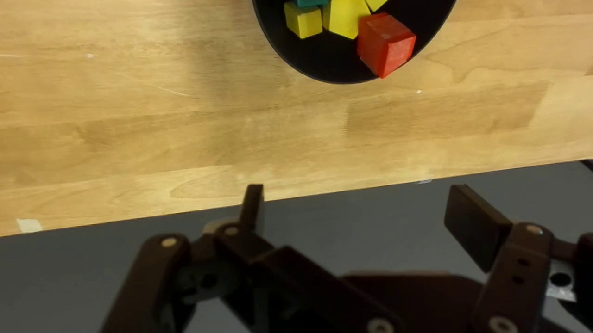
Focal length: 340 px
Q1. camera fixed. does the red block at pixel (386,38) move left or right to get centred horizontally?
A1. left

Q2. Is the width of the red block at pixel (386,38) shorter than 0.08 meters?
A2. yes

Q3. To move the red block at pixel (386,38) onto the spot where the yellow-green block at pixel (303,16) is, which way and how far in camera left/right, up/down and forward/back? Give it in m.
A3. left: 0.066 meters / up: 0.026 meters / forward: 0.019 meters

